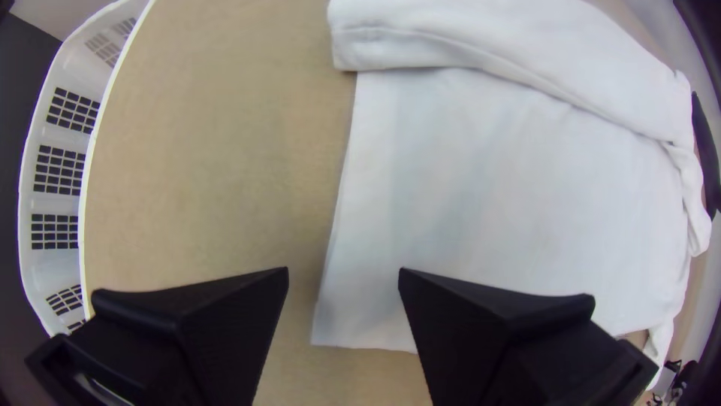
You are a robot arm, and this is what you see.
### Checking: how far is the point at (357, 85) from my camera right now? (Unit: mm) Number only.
137

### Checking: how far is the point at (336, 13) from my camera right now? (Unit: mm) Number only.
111

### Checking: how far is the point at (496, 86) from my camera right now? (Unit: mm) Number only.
130

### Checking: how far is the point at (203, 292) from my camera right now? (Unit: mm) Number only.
61

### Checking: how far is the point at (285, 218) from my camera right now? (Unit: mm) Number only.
139

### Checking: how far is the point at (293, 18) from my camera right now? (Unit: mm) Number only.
143

